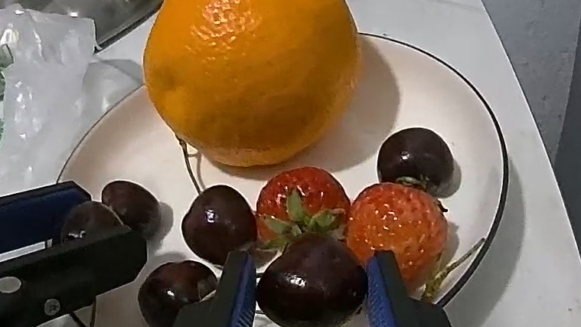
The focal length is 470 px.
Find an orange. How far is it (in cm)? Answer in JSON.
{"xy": [249, 62], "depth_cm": 16.1}
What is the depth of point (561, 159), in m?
0.57
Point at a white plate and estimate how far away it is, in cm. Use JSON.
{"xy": [407, 86], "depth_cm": 22.0}
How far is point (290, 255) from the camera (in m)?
0.12
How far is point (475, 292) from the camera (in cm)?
15.5
